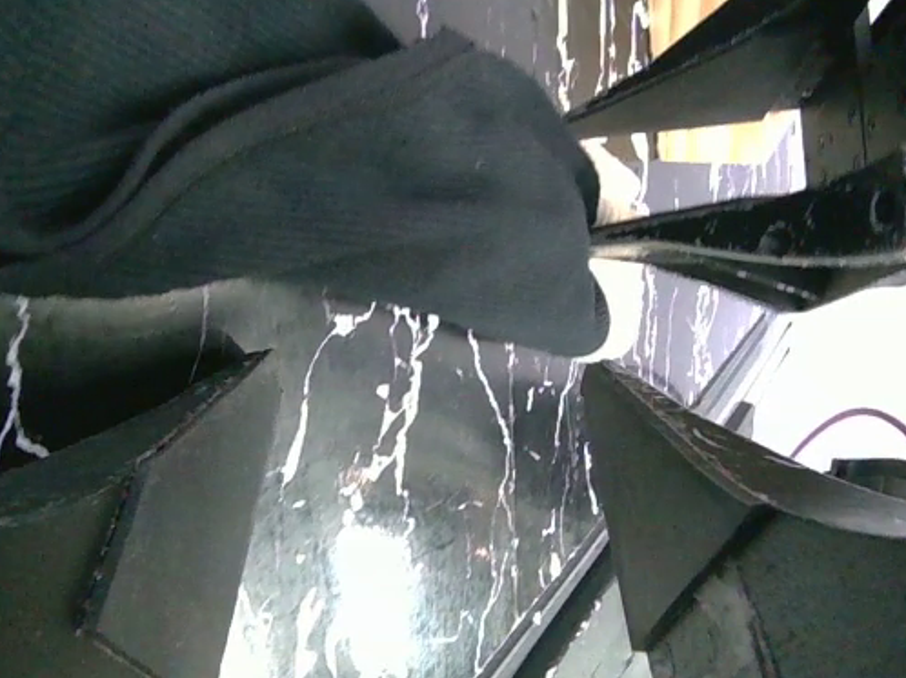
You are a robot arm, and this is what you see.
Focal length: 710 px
Q1. Side offset from my fingertips to the black fabric @ (162, 104)?
A1. 1.7 inches left

Q2. Along the direction of approach, how far does the black fabric @ (162, 104) lie ahead of the tips?
A2. 0.7 inches

